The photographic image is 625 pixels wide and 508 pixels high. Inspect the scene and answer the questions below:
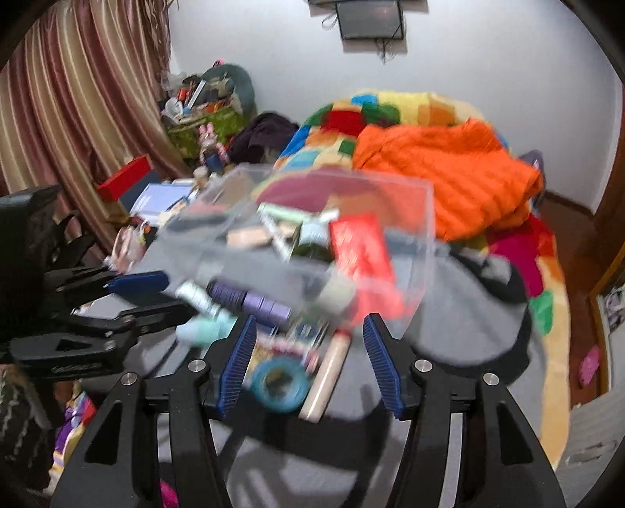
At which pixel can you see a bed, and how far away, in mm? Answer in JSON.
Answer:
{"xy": [449, 129], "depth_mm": 466}

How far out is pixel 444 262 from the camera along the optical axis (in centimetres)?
23.1

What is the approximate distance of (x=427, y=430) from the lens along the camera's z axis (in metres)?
0.048

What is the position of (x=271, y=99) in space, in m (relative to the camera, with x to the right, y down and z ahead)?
(-0.276, -1.247, 1.562)

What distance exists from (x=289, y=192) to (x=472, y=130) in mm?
518

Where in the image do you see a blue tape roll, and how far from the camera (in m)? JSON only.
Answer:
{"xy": [278, 385], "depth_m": 0.172}

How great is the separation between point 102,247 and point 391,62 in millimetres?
2347

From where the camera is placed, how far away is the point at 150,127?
4.471 feet

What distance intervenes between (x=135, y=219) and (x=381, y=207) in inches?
38.50

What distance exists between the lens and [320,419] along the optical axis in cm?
15.0

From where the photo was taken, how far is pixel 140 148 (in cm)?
139.6

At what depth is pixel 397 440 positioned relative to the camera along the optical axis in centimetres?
12.9

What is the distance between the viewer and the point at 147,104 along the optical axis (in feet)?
4.261

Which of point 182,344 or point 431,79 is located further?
point 431,79

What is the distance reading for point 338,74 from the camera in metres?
1.288

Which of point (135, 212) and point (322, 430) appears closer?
point (322, 430)

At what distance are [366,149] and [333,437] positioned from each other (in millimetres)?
621

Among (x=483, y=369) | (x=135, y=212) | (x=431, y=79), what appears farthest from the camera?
(x=431, y=79)

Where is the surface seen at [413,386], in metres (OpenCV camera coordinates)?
(0.036, 0.042, 0.067)
